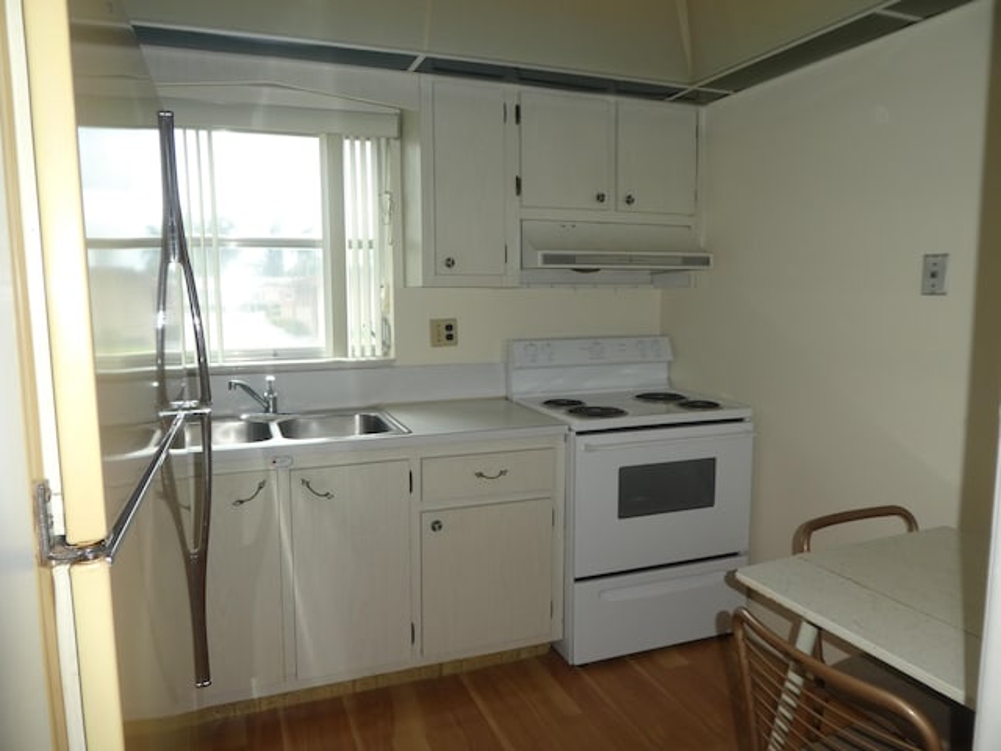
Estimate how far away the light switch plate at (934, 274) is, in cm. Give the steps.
Endpoints: (935, 253), (933, 296)
Real size ≈ 12.5 cm
Size in pixels = √((935 − 933)² + (296 − 253)²) = 43 px
Focal length ≈ 710 px
Depth = focal length × real size ÷ size in pixels = 710 × 12.5 ÷ 43 = 206.4 cm
